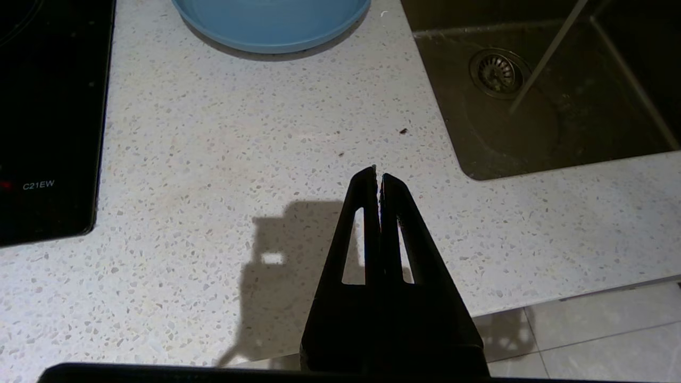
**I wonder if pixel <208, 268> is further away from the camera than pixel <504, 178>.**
no

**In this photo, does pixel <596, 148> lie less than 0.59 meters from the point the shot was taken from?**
yes

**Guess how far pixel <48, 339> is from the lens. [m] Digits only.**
0.209

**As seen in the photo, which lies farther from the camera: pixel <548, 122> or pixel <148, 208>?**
pixel <548, 122>

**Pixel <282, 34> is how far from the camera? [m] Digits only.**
0.317

